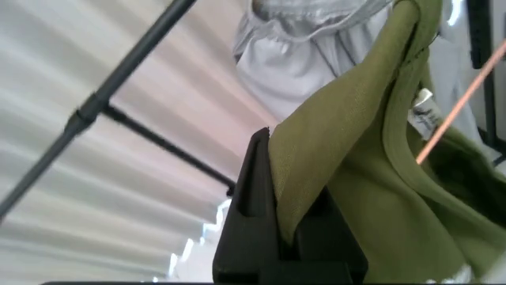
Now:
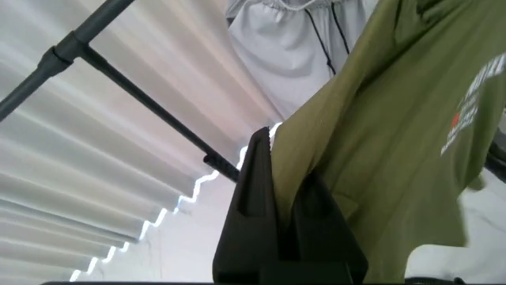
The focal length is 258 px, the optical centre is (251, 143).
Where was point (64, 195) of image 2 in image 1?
[91, 237]
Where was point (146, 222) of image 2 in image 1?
[173, 256]
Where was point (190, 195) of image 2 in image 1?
[214, 222]
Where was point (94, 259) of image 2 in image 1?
out of view
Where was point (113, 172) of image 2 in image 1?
[136, 210]
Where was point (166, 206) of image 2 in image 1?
[191, 236]
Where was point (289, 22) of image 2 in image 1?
[296, 52]
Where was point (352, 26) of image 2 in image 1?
[359, 48]
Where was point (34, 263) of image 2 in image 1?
out of view
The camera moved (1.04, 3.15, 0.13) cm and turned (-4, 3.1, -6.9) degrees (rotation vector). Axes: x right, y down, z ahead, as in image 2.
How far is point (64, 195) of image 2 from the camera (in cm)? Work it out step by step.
Same point in image 1: (91, 237)
Lens distortion: small
With the camera's turn undone = (91, 237) rotated by (4, -3.1, 6.9) degrees = (65, 199)
Shift in y = 199 - 195 = 4 px, too small to triangulate
Depth by eye ≈ 142.3 cm
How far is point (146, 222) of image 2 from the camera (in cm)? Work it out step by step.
Same point in image 1: (173, 256)
Lens distortion: small
With the camera's turn undone = (173, 256) rotated by (4, -3.1, 6.9) degrees = (148, 226)
Shift in y = 226 - 222 = 4 px, too small to triangulate
Depth by eye ≈ 182.2 cm
